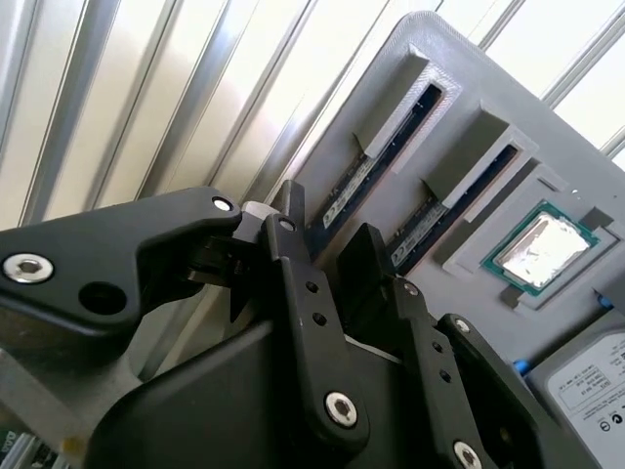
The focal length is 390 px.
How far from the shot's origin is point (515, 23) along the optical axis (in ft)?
0.458

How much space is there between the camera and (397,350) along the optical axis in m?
0.097

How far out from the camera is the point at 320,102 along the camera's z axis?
0.495ft

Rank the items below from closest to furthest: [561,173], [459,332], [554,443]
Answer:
[554,443] → [459,332] → [561,173]

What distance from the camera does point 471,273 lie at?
174 mm

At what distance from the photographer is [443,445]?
0.211 feet

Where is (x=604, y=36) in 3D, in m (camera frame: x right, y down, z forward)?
(0.109, -0.074, 0.143)

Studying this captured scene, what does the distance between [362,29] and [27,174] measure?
15.0 cm

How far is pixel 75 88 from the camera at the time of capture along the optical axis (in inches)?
5.78

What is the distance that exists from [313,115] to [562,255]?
0.124 metres

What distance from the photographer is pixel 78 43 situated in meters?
0.140

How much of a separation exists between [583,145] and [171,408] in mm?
177

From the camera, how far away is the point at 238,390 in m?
0.065

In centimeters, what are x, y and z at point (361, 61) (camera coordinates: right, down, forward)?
(1.9, -6.4, 14.3)

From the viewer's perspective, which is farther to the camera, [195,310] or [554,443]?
[195,310]

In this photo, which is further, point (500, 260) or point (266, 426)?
point (500, 260)

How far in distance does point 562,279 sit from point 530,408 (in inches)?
4.46

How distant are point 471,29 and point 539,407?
126 millimetres

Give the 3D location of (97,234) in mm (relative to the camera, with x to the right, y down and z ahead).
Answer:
(-40, 0, 72)

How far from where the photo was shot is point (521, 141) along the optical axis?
13.2 cm

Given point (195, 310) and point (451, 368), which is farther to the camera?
point (195, 310)

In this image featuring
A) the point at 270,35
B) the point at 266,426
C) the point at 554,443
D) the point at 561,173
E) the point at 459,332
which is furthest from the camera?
the point at 561,173

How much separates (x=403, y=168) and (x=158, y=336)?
155 mm
